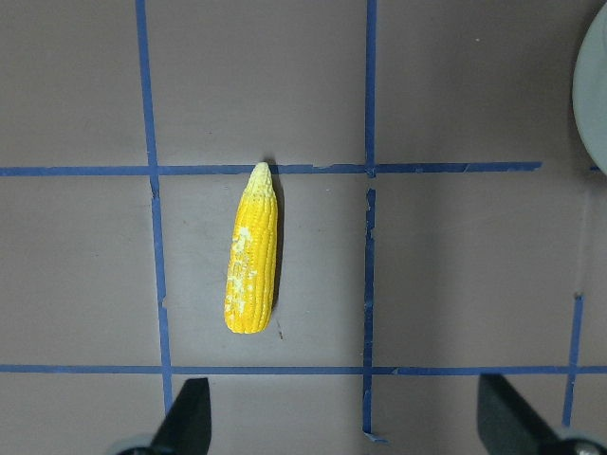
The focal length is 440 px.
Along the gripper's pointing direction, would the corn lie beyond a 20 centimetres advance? Yes
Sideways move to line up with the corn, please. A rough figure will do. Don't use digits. Seven centimetres left
